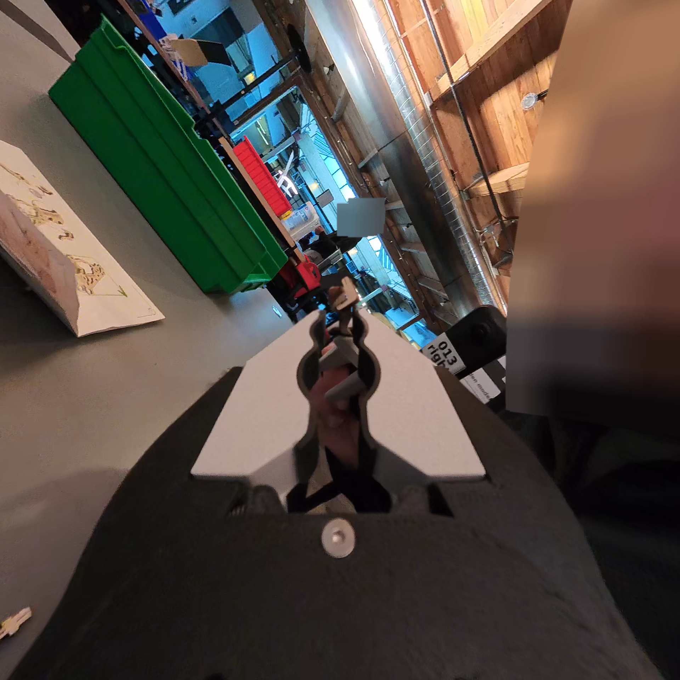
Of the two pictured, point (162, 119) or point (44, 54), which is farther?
point (44, 54)

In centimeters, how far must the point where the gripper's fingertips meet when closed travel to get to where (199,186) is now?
29.5

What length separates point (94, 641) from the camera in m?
0.039

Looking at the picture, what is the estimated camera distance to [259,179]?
161.5 cm

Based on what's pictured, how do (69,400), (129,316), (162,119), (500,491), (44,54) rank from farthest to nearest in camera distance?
(44,54), (162,119), (129,316), (69,400), (500,491)

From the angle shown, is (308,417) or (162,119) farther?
(162,119)

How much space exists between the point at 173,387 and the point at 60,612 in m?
0.195

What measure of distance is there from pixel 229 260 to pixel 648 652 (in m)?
0.451

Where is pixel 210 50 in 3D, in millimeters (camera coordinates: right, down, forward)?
(-1214, -2710, 2667)

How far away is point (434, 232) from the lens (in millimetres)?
4457

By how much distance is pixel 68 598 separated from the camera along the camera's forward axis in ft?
0.151

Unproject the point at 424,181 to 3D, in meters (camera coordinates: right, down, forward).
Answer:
(1.235, -2.302, 4.154)

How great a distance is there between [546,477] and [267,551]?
6.0cm

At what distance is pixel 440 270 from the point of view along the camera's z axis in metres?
4.706

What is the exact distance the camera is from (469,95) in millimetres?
3361

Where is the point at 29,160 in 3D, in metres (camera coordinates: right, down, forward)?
(-0.248, -0.143, 0.227)

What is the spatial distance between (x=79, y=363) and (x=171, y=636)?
0.180 meters

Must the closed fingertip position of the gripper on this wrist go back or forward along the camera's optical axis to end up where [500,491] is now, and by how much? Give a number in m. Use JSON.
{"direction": "back", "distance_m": 0.092}

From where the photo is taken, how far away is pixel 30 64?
0.320m

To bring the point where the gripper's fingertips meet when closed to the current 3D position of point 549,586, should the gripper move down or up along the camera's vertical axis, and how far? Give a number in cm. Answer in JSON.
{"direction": "down", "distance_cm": 5.3}

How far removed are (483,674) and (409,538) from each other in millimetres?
17

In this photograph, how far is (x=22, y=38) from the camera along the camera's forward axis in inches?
13.40

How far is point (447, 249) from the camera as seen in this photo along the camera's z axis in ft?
14.948

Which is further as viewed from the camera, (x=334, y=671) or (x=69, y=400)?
(x=69, y=400)

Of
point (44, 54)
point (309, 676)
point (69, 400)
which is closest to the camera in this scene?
point (309, 676)

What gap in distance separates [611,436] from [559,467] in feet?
0.157

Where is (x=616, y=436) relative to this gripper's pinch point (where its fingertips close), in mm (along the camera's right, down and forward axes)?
(227, 94, 83)
